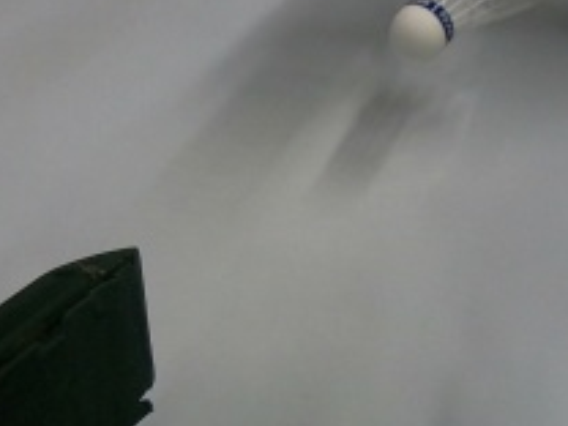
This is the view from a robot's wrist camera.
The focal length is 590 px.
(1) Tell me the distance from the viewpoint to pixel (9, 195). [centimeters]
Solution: 31.3 centimeters
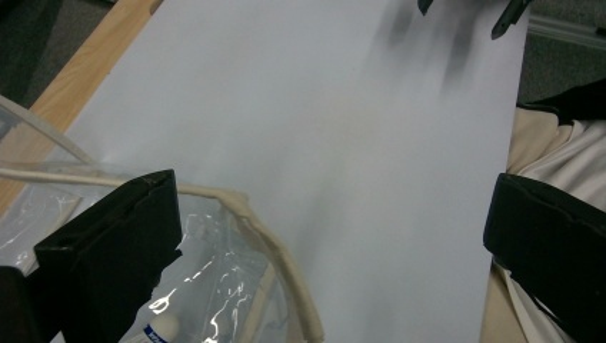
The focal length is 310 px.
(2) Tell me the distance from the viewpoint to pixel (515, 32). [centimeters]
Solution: 39.9 centimeters
